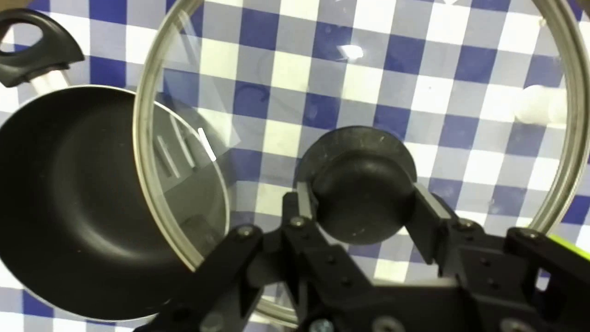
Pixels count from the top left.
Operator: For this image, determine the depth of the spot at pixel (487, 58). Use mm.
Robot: 402 millimetres from the camera.
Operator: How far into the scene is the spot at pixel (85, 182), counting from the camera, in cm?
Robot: Approximately 43.1 centimetres.
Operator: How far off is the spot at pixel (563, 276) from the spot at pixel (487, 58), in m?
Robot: 0.372 metres or so.
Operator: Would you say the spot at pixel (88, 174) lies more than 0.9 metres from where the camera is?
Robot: no
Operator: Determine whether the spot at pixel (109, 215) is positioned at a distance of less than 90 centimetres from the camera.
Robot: yes
